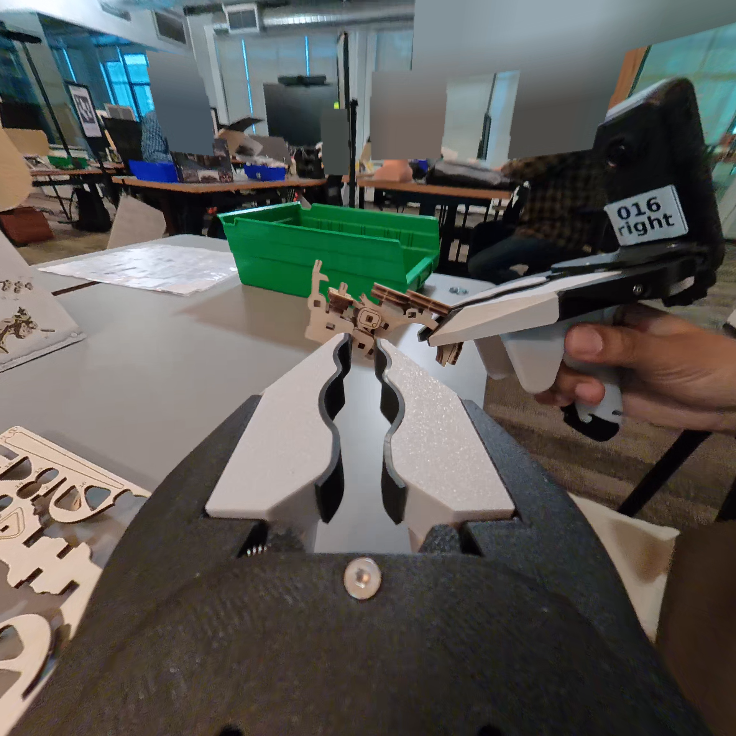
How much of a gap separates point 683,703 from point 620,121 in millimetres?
244

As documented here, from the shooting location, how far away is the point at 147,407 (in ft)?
0.85

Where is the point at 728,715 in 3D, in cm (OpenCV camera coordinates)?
(14.4, 13.8, 12.3)

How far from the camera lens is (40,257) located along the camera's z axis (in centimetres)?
279.8

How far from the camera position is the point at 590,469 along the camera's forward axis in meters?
1.14

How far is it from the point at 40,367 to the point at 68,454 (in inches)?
6.54

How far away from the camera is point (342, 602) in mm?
47

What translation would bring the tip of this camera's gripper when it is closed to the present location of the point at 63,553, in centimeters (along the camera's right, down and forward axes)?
(-15.6, 10.9, 0.5)

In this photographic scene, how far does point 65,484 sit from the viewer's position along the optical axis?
18.4 cm

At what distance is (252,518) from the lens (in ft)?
0.21

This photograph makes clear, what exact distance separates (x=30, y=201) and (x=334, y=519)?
24.778 feet

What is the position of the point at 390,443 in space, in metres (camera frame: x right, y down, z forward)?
(0.006, 0.020, 0.080)

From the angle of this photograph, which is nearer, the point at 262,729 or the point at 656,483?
the point at 262,729

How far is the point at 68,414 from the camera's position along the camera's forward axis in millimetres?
247

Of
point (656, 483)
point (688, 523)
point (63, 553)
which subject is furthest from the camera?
point (688, 523)

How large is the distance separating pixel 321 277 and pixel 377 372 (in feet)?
0.22

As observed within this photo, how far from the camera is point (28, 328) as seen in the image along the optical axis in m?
0.31

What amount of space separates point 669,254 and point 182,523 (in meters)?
0.23

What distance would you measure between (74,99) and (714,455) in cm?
404.8

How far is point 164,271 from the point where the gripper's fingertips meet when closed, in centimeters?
54.3

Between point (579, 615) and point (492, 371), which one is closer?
point (579, 615)

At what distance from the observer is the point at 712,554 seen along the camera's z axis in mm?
176

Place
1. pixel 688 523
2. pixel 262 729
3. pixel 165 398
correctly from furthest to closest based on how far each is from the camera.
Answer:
pixel 688 523 → pixel 165 398 → pixel 262 729

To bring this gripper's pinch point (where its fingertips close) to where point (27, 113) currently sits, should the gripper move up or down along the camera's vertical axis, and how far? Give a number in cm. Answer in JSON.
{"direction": "up", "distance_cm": 231.8}

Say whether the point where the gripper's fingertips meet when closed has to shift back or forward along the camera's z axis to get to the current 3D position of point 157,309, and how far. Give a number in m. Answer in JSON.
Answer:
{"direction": "forward", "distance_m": 0.262}

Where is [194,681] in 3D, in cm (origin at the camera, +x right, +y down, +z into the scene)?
(-2.3, 4.1, 4.0)

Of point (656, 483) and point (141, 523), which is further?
point (656, 483)
